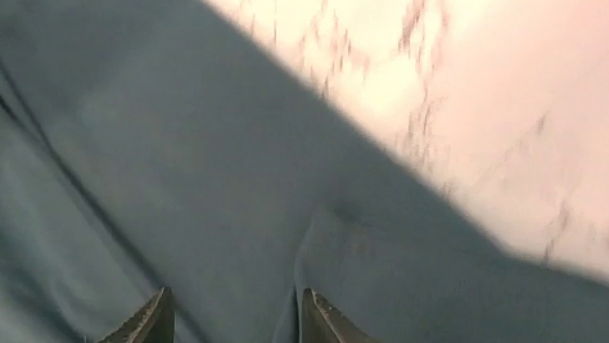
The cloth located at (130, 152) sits seven inches from the gripper's fingertips.
